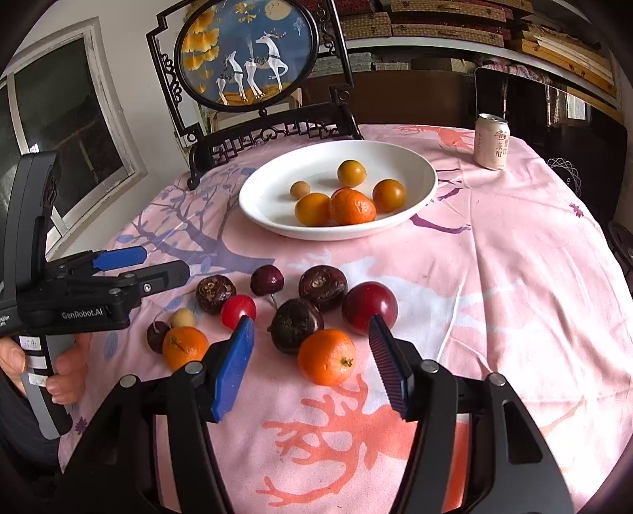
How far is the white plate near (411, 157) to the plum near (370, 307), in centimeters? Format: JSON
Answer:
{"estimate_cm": 25.8}
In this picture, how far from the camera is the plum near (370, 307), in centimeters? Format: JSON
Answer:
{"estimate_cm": 15.4}
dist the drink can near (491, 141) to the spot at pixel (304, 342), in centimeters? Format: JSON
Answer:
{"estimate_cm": 40.0}
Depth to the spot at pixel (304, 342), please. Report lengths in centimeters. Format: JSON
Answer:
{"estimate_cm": 14.7}
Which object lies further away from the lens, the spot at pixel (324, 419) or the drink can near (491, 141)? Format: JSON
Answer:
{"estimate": "drink can near (491, 141)"}
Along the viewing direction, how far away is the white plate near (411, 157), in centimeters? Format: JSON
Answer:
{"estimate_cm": 31.0}
